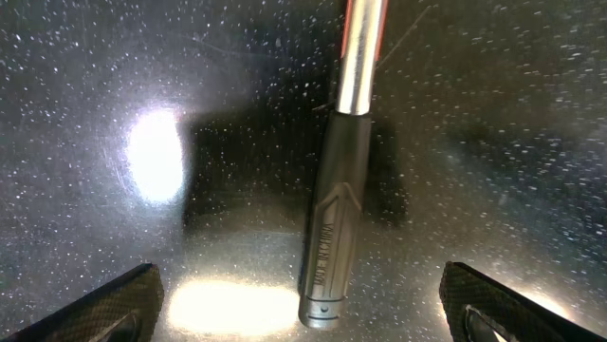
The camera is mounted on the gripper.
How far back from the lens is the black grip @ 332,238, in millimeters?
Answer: 98 millimeters or so.
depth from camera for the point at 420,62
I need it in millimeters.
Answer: 92 millimeters, roughly.
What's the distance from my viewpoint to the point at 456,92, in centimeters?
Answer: About 9.5 centimeters.
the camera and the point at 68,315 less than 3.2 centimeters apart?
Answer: Nope.
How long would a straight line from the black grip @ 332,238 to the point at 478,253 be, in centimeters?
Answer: 5.9 centimeters or so.
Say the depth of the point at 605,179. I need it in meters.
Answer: I'd estimate 0.107 meters.
